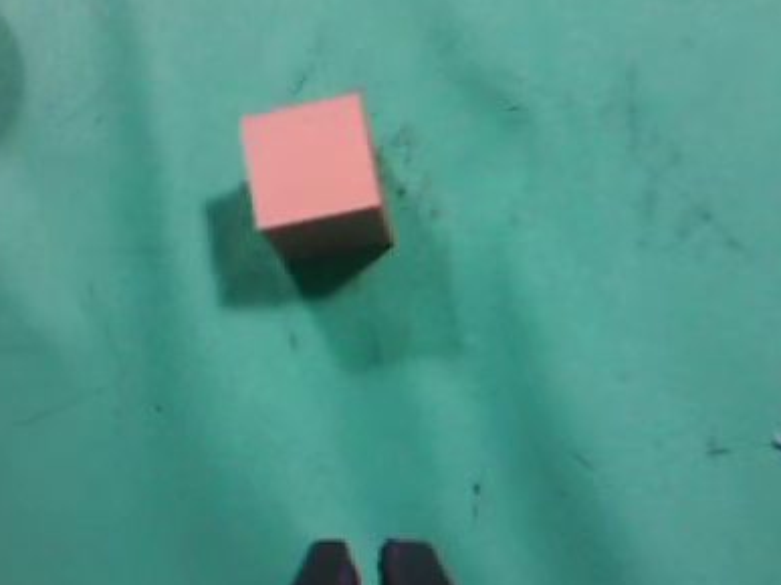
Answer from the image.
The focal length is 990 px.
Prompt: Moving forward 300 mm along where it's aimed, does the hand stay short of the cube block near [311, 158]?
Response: no

